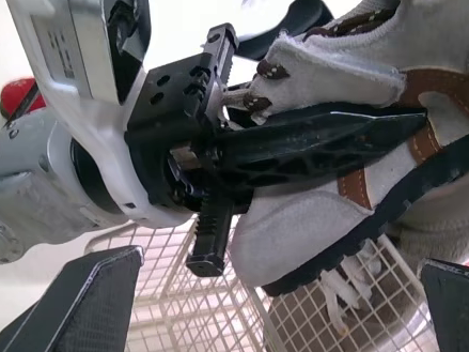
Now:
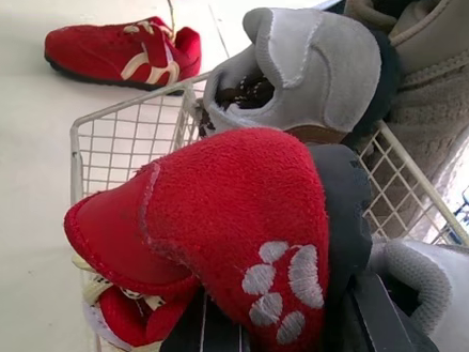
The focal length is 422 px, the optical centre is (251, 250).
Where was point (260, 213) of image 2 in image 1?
moved
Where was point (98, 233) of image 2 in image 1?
moved
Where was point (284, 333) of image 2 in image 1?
moved
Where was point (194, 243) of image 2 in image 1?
moved
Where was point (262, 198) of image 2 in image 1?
moved
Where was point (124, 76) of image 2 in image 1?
hidden
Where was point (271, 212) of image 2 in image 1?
moved
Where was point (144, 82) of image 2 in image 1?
hidden
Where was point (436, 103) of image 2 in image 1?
[448, 246]
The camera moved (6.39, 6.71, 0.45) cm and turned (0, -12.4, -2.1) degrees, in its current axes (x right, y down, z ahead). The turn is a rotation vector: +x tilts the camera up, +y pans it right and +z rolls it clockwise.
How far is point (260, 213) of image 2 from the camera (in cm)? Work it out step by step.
Match in image 1: it moved, so can't triangulate
Estimated depth ≈ 6.5 cm
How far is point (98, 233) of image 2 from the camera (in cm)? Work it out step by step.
Match in image 1: it moved, so can't triangulate
Estimated depth ≈ 8.1 cm
